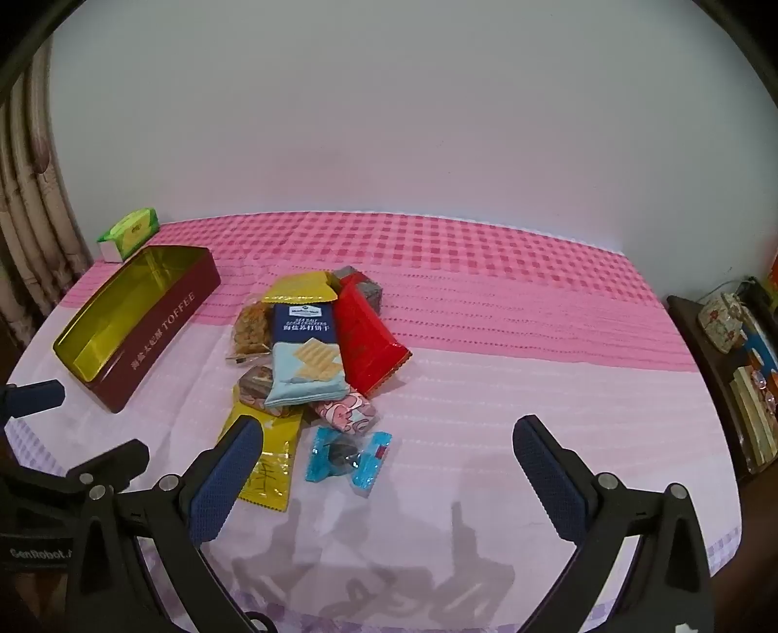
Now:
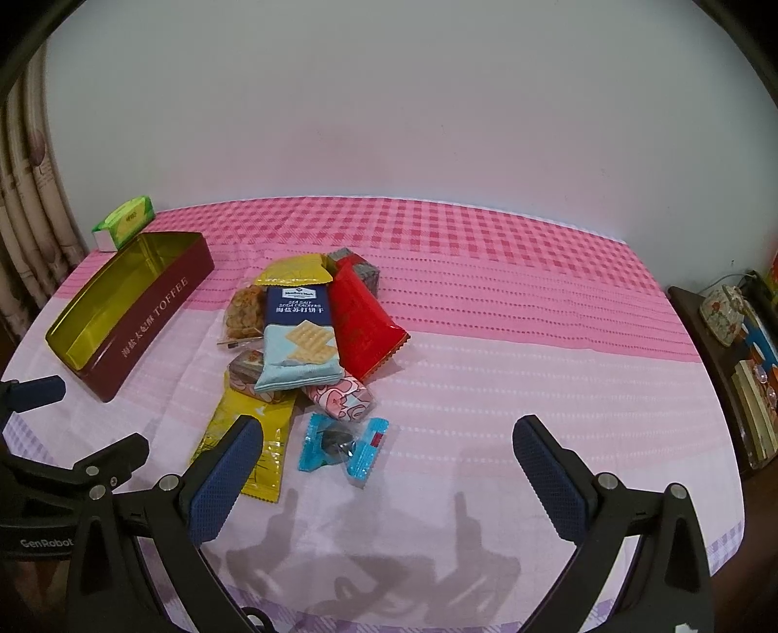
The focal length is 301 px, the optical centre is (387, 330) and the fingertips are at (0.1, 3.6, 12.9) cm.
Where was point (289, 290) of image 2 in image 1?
[295, 308]
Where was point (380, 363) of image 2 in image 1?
[383, 379]
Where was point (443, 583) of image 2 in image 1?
[441, 588]
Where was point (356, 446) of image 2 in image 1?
[361, 458]
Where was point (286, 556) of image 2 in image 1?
[291, 563]
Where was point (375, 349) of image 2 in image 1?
[378, 365]
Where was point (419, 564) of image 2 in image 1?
[419, 569]
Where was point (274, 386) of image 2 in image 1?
[283, 402]
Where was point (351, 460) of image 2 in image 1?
[356, 471]
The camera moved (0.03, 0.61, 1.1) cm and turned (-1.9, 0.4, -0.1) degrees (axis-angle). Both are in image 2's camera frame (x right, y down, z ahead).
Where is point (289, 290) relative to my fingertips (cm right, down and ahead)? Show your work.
Same point in image 1: (295, 308)
Lens distortion: small
Without the rotation = (295, 308) rotated by (1.9, -0.4, 0.1) degrees = (292, 298)
Disparity in y = 298 - 290 = 8 px, too small to triangulate
Depth ~ 24.9 cm
Right of the camera ~ -8.5 cm
Down from the camera ~ -3.4 cm
Offset = (right, down, depth) - fingertips = (-8.5, -3.4, 24.9) - (0.1, 3.6, 12.9) = (-8.6, -7.0, 12.0) cm
Would closing now pinch that exact spot? no
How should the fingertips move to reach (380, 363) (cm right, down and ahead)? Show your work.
Same point in image 1: (383, 379)
Lens distortion: small
Without the rotation = (383, 379) rotated by (1.9, -0.4, 0.1) degrees = (381, 369)
Disparity in y = 369 - 363 = 6 px, too small to triangulate
Depth ~ 22.5 cm
Right of the camera = (x - centre x) * depth / focal length = (380 - 387) * 22.5 / 301 = -0.5 cm
Down from the camera = (y - centre y) * depth / focal length = (363 - 330) * 22.5 / 301 = 2.5 cm
Offset = (right, down, depth) - fingertips = (-0.5, 2.5, 22.5) - (0.1, 3.6, 12.9) = (-0.6, -1.1, 9.6) cm
Would closing now pinch that exact spot? no
